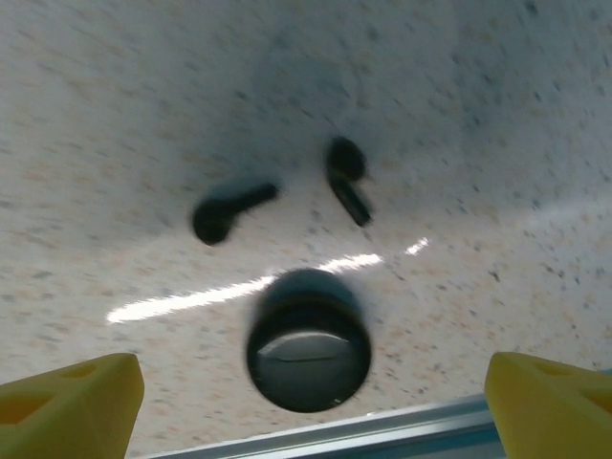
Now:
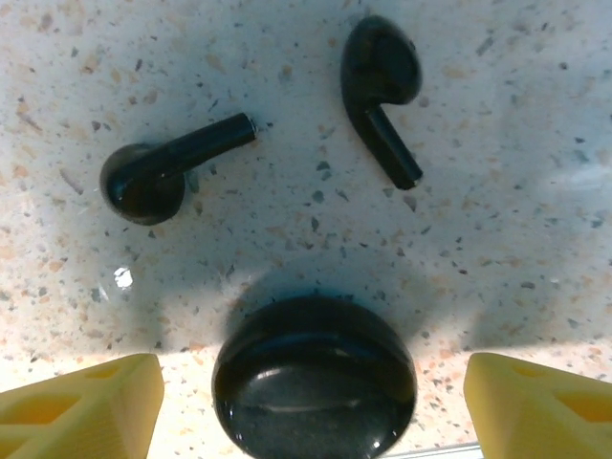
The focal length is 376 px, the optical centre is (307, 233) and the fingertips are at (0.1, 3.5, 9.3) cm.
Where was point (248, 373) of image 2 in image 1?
[268, 338]
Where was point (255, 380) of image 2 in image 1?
[273, 342]
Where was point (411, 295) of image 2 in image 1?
[368, 294]
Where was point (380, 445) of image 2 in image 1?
[351, 390]
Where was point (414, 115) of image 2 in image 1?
[366, 185]
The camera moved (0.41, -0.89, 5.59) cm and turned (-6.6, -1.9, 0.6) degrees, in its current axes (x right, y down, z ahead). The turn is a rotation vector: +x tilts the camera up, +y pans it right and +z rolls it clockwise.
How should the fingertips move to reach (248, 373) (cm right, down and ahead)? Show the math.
Match in image 1: (268, 338)
Lens distortion: small
Corrected for the turn = (268, 338) rotated by (6.6, 1.9, -0.6) degrees = (282, 293)
Disparity in y = 293 - 373 = -80 px
Pixels from centre = 293 - 233 = 60 px
Depth = (focal length × move down - pixels from centre × move ahead) / disparity = (376 × (-0.89) - 60 × 5.59) / (-80) = (-334.64 - 335.4) / (-80) = -670.04 / (-80) = 8.4 cm
Right of the camera = (x - centre x) × depth / focal length = (248 - 307) × 8.4 / 376 = -1.3 cm
Down from the camera = (y - centre y) × depth / focal length = (373 - 233) × 8.4 / 376 = 3.1 cm
From the fingertips = (right, down, depth) - fingertips = (-1.3, 3.1, 8.4) - (0.1, 3.5, 9.3) = (-1.4, -0.4, -0.9) cm
Is that point where the fingertips would close? yes
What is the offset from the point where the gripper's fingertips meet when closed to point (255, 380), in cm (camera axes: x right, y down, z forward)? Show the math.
Match in image 1: (273, 342)
Lens distortion: small
Corrected for the turn = (273, 342) rotated by (6.6, 1.9, -0.6) degrees = (287, 296)
Disparity in y = 296 - 380 = -84 px
Pixels from centre = 296 - 233 = 63 px
Depth = (focal length × move down - pixels from centre × move ahead) / disparity = (376 × (-0.89) - 63 × 5.59) / (-84) = (-334.64 - 352.17) / (-84) = -686.81 / (-84) = 8.2 cm
Right of the camera = (x - centre x) × depth / focal length = (255 - 307) × 8.2 / 376 = -1.1 cm
Down from the camera = (y - centre y) × depth / focal length = (380 - 233) × 8.2 / 376 = 3.2 cm
From the fingertips = (right, down, depth) - fingertips = (-1.1, 3.2, 8.2) - (0.1, 3.5, 9.3) = (-1.2, -0.3, -1.1) cm
Is that point where the fingertips would close? yes
